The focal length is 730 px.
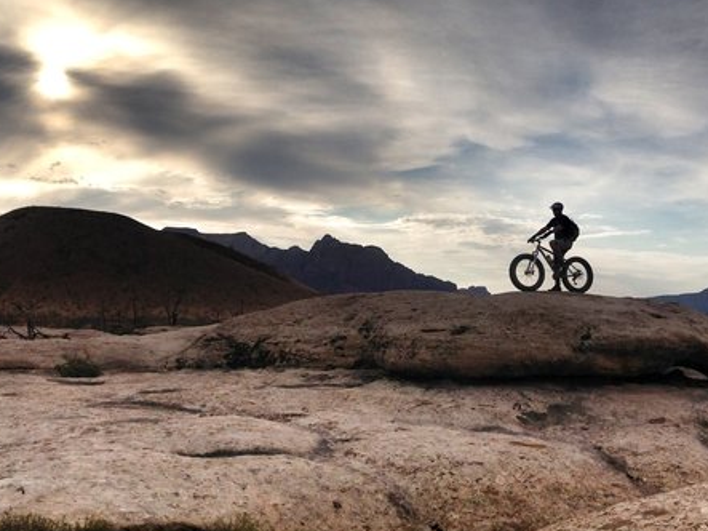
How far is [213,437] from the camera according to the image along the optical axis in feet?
37.4

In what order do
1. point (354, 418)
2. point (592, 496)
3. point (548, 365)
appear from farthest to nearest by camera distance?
1. point (548, 365)
2. point (354, 418)
3. point (592, 496)

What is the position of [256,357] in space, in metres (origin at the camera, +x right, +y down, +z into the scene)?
(-2.67, 2.52, 19.87)

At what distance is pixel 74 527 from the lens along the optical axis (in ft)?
25.2

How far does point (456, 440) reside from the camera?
1221 centimetres

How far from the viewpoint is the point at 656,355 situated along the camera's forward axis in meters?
16.8

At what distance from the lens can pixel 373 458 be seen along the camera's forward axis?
11.3 metres

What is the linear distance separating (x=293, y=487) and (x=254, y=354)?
1042 centimetres

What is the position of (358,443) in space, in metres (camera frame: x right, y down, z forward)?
(0.07, 2.90, 11.89)

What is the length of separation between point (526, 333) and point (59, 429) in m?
10.1

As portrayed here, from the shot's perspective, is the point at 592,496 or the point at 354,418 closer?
the point at 592,496

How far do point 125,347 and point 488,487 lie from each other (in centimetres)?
1435

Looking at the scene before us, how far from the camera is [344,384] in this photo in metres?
17.0

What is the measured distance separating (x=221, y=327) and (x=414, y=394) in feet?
25.4

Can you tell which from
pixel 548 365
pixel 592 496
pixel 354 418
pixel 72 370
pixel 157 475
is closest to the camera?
pixel 157 475

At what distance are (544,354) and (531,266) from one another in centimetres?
664

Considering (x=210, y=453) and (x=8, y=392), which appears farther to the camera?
(x=8, y=392)

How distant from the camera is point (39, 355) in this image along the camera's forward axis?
21015mm

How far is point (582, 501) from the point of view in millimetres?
10950

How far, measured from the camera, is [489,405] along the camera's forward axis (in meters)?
15.1

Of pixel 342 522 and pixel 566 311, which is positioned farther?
pixel 566 311

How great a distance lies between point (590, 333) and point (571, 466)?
5.53 meters

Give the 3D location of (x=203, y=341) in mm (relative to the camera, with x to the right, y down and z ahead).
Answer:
(-4383, 2232, 21177)
